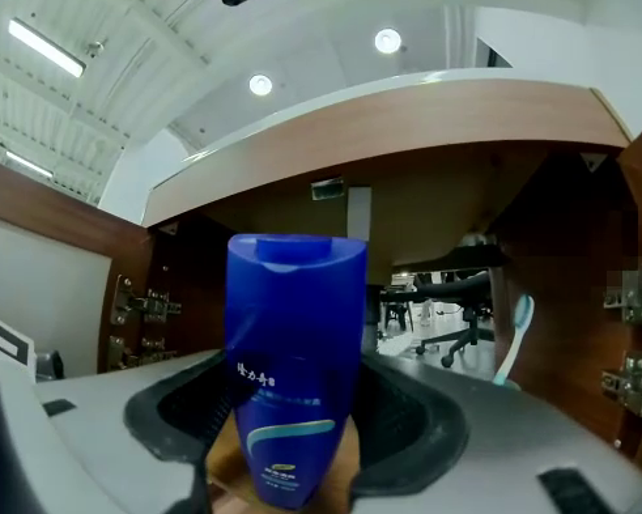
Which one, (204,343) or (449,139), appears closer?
(449,139)

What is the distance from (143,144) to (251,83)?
9.232 ft

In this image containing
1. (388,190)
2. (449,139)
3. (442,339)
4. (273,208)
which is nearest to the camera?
(449,139)

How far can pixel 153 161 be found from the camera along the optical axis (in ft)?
7.925

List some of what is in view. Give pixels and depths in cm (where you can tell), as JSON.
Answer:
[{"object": "pale toothbrush", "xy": [524, 313]}, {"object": "blue bottle", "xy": [293, 330], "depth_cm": 5.9}]

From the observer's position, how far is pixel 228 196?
16.2cm

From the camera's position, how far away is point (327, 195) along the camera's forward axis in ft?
0.495

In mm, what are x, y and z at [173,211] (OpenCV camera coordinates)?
(-175, -55, 194)

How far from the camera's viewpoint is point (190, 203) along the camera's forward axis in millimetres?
183

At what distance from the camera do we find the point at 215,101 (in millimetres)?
4012

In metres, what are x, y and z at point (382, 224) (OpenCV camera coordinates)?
(0.070, -0.036, 0.220)

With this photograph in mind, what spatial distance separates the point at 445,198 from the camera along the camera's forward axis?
189 mm

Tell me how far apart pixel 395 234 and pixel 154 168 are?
3.903m

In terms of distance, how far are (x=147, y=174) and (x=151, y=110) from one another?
3.786 ft

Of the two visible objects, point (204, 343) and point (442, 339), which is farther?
point (442, 339)

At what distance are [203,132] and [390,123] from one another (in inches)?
286.76

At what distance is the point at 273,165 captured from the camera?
14.9cm

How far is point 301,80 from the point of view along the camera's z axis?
12.653 ft
